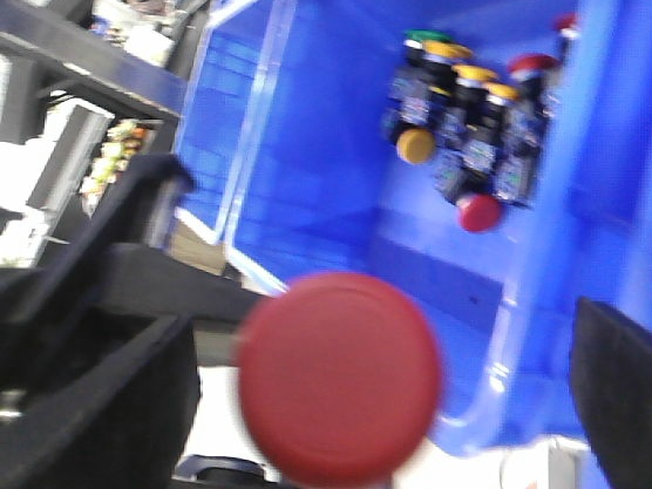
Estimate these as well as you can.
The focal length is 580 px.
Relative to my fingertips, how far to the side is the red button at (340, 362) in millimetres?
left by 8
